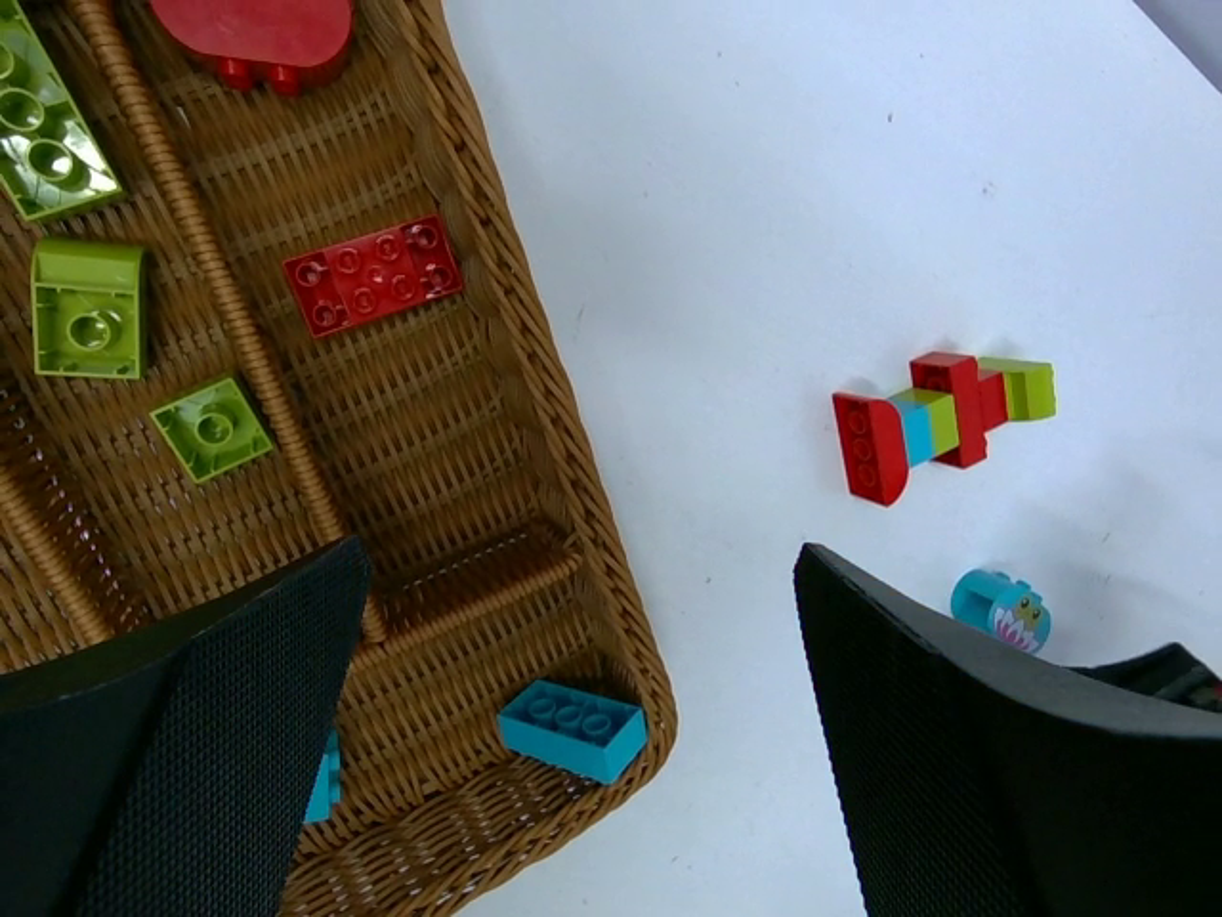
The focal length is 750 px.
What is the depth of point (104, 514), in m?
0.293
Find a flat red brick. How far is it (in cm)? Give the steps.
Pixel: (373, 276)
Edge pixels: (296, 302), (451, 250)
Size in pixels = sqrt((451 - 296)**2 + (302 - 250)**2) = 163 px
True size ~ 6.4 cm
Depth = focal length * true size / size in pixels = 750 * 6.4 / 163 = 29.4 cm
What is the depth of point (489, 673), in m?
0.371
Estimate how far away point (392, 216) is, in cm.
31.3
